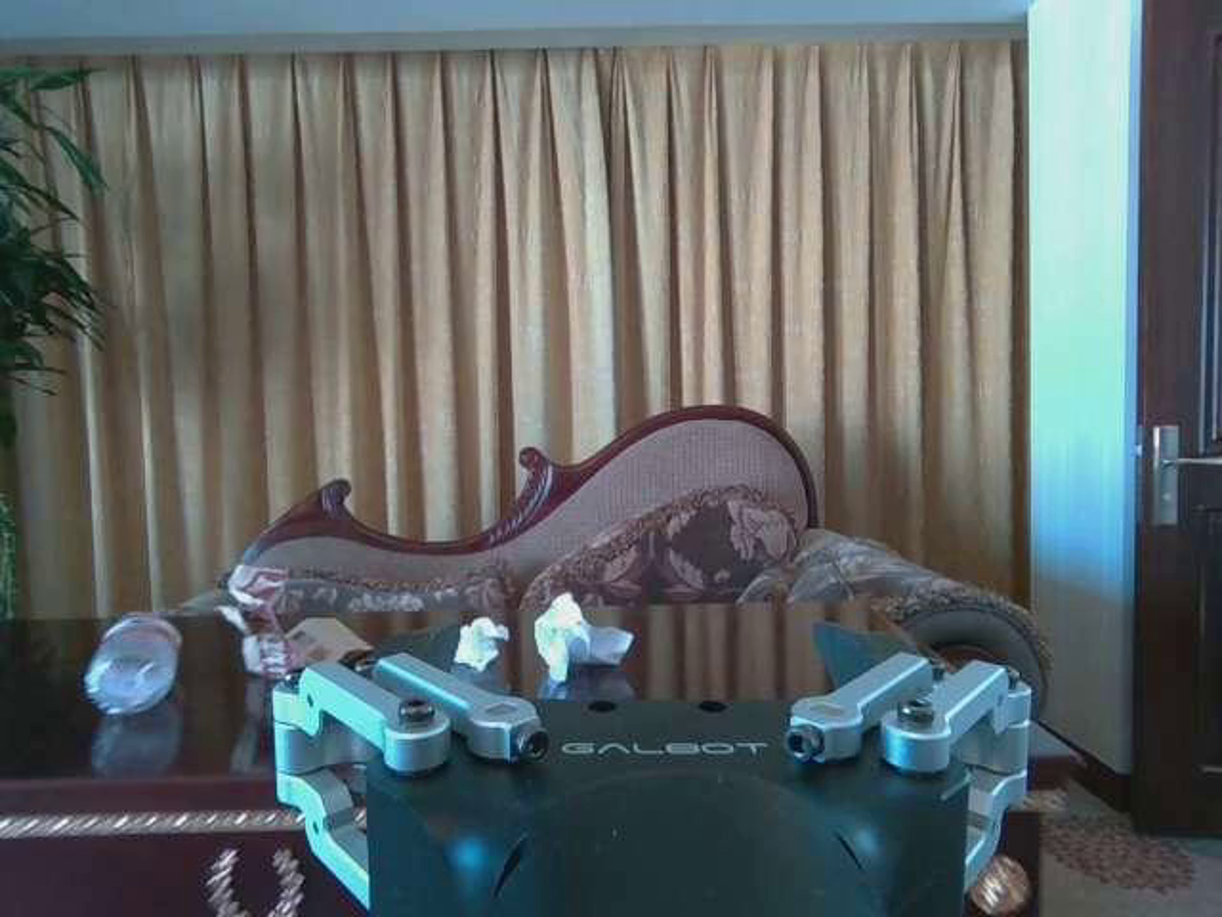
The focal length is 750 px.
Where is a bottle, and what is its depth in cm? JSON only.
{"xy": [130, 665], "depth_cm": 63.6}
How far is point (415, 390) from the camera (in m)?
2.665
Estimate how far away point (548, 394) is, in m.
2.644
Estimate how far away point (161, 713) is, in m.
0.642
